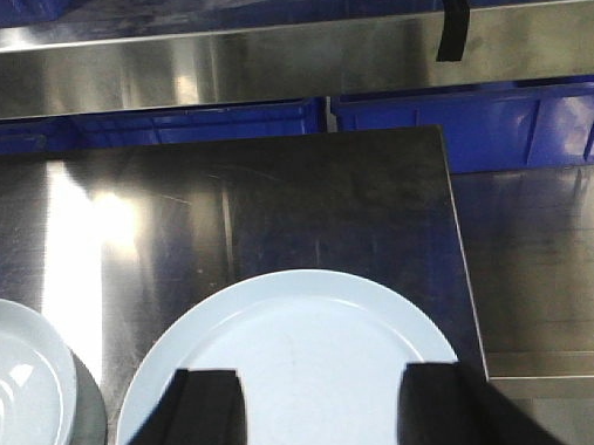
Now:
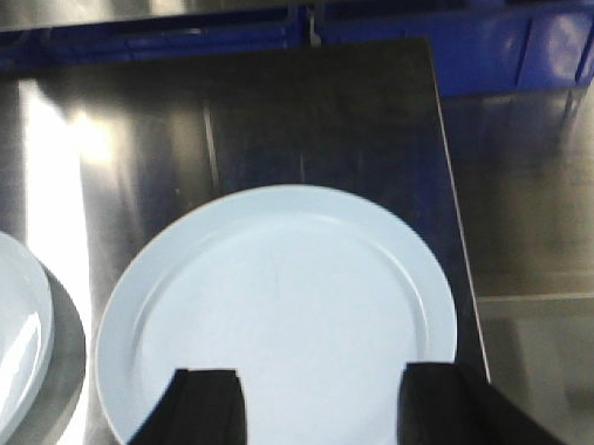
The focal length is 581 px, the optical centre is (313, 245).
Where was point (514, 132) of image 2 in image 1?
[526, 208]
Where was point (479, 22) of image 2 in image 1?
[489, 105]
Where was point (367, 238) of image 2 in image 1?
[383, 322]
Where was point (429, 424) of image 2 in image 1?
on the gripper
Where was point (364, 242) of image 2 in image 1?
[381, 326]
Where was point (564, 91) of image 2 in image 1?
[573, 169]
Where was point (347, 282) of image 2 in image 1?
[363, 366]
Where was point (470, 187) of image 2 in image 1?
[483, 262]
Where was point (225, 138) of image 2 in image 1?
[246, 220]
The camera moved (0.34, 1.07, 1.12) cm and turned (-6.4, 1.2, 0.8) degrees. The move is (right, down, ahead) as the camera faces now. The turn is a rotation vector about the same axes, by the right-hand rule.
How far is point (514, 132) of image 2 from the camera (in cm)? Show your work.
In image 1: (526, 208)
Lens distortion: small
With the camera's turn undone = (526, 208) rotated by (6.4, -1.2, -0.8) degrees = (514, 140)
Parallax in y = 140 - 132 = 8 px, too small to triangulate
Depth ≈ 96.4 cm
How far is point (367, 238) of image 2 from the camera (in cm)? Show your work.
In image 1: (383, 322)
Lens distortion: small
With the camera's turn undone = (383, 322) rotated by (6.4, -1.2, -0.8) degrees = (371, 256)
Parallax in y = 256 - 238 = 18 px
Pixels from centre = 256 - 245 = 11 px
Depth = (focal length × move down - pixels from centre × move ahead) / parallax = (581 × 1.07 - 11 × 1.12) / 18 = (621.67 - 12.32) / 18 = 609.35 / 18 = 33.9 cm
